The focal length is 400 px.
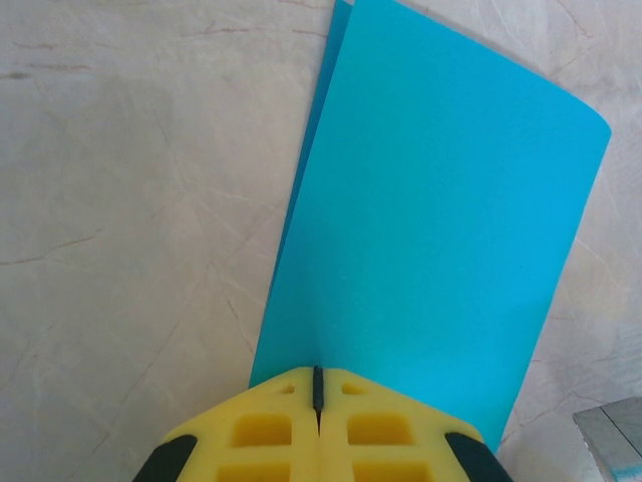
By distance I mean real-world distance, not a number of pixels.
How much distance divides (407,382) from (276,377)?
0.044m

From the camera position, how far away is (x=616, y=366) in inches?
7.17

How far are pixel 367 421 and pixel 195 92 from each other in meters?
0.065

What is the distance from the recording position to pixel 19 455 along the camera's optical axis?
0.066 m

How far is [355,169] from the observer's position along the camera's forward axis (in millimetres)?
88

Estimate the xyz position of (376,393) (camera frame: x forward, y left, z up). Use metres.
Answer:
(0.076, -0.012, -0.029)

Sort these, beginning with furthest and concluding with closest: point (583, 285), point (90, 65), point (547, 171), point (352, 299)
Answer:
point (583, 285) → point (547, 171) → point (352, 299) → point (90, 65)

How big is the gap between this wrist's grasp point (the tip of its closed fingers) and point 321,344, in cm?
1.1

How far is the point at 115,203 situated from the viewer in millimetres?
66

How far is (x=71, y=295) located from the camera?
6.5 centimetres

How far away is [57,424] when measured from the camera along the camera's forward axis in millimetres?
68

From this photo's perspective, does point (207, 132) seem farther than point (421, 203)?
No

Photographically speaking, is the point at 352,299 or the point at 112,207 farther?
the point at 352,299

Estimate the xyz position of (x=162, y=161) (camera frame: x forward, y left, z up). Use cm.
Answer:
(6.8, 2.7, 1.4)

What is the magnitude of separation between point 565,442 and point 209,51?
8.07 inches

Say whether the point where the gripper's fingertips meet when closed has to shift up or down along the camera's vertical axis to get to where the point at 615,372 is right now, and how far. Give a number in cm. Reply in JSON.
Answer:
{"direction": "down", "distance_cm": 2.6}

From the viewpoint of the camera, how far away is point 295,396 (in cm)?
7.6

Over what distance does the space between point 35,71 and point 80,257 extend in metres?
0.029

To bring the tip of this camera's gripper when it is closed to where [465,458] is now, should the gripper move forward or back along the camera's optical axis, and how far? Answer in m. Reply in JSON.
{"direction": "back", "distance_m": 0.037}

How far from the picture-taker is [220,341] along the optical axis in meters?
0.081

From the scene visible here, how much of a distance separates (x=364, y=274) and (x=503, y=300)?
0.189 ft

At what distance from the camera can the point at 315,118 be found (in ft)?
0.265

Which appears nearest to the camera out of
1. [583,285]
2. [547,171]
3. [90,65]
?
[90,65]

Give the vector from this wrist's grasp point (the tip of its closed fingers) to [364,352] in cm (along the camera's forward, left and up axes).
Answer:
(0.6, -1.2, 0.7)

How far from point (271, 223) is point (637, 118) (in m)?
0.150

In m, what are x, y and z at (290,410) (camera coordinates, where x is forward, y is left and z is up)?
(0.070, 0.004, -0.030)
